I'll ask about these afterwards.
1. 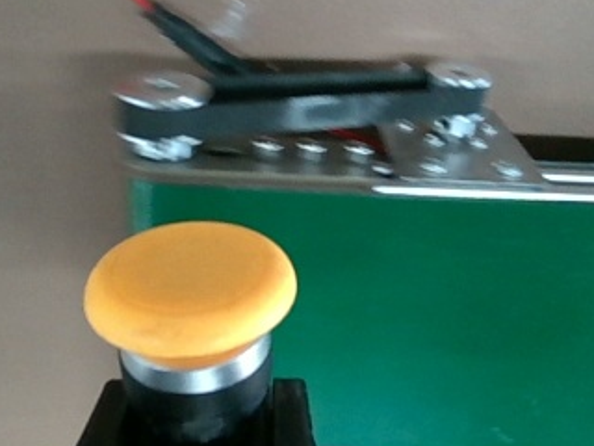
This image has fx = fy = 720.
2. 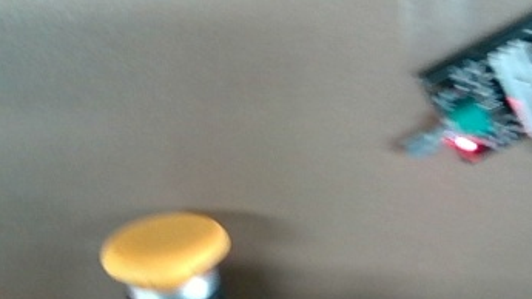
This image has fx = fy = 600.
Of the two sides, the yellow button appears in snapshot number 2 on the left.
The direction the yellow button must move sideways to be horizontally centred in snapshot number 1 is right.
